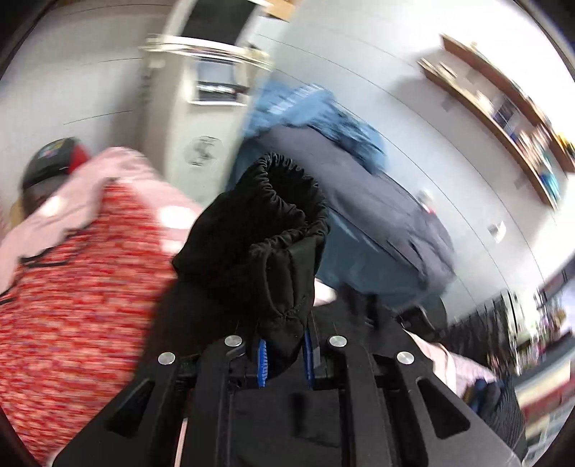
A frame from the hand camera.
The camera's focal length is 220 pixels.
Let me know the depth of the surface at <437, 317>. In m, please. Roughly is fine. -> I'd say 1.07 meters.
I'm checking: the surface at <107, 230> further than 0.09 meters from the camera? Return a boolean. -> True
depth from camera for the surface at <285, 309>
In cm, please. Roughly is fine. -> Somewhere near 9 centimeters.
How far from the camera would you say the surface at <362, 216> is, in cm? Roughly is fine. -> About 91 centimeters from the camera.
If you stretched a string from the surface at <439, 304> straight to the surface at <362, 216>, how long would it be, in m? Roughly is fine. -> That's roughly 0.88 meters.
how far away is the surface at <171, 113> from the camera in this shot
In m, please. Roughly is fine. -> The depth is 0.56 meters.
